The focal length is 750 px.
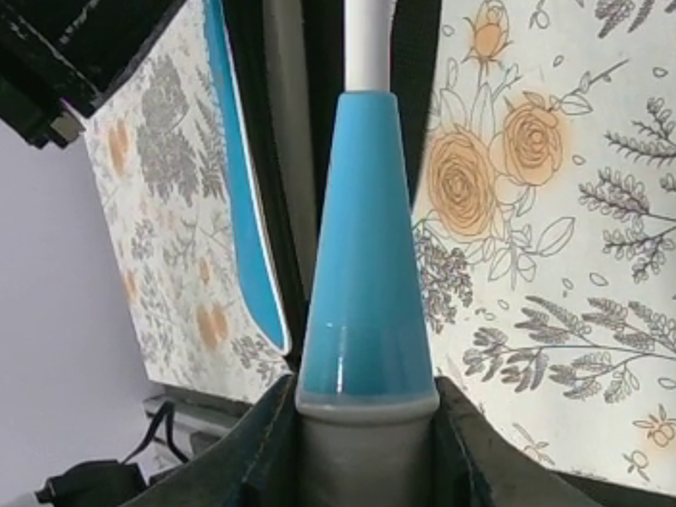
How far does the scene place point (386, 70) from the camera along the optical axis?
0.385 feet

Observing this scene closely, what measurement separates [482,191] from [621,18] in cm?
8.1

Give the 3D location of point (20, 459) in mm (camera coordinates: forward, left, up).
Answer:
(807, 341, -222)

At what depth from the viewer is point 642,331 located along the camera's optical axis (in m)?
0.22

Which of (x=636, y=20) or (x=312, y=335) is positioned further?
(x=636, y=20)

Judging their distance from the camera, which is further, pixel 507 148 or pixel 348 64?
pixel 507 148

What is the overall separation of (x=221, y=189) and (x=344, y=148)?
38.4cm

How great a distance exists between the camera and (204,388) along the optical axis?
0.64m

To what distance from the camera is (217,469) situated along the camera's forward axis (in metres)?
0.10

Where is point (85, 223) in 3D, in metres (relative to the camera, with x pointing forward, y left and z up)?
(0.859, 0.283, 0.032)

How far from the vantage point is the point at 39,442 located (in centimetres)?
81.6

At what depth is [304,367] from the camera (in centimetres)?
12.0

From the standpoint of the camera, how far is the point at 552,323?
0.817 feet

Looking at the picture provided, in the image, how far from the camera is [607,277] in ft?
0.73

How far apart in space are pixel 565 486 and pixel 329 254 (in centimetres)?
4.9

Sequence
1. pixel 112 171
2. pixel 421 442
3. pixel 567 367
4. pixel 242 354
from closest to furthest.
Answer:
pixel 421 442 → pixel 567 367 → pixel 242 354 → pixel 112 171

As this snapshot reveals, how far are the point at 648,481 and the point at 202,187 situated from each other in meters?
0.37

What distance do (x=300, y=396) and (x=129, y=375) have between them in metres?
0.79

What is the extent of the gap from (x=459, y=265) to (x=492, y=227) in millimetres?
27

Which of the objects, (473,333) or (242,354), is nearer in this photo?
(473,333)

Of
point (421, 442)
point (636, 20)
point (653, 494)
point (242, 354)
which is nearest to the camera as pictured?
point (421, 442)

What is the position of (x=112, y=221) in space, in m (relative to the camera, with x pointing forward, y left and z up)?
(0.798, 0.235, 0.032)

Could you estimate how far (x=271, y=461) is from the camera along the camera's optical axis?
99 mm
